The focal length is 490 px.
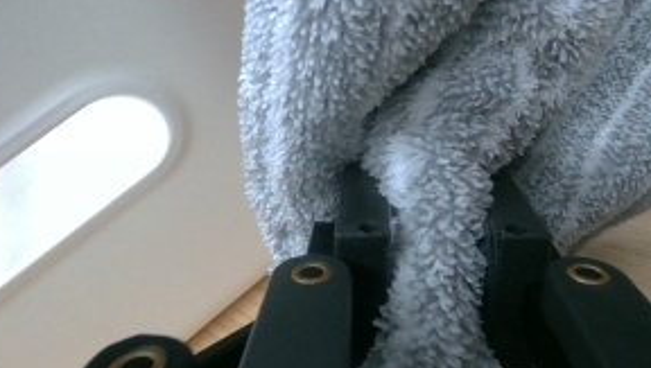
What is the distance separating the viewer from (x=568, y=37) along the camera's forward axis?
82mm

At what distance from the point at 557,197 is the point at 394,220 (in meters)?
0.036

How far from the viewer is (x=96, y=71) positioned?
150 millimetres

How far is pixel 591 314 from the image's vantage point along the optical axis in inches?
2.39

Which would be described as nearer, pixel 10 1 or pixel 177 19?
pixel 10 1

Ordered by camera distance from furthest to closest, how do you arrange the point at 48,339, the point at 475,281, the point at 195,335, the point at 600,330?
the point at 195,335
the point at 48,339
the point at 475,281
the point at 600,330

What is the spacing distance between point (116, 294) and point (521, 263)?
0.163m

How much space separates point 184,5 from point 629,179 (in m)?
0.132

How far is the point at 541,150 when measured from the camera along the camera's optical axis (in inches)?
3.73

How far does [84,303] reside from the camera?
188mm

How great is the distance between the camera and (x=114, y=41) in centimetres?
14.9

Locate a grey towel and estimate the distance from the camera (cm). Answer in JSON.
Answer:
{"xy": [482, 75], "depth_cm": 8.4}

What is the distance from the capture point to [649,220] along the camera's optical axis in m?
0.162

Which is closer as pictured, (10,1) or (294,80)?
(294,80)

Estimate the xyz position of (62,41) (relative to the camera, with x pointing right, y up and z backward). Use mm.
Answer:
(-73, 40, -142)

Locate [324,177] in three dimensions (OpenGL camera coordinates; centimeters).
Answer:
(0.0, 0.1, -9.5)

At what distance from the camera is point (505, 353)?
0.261ft

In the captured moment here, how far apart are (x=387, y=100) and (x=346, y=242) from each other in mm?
30
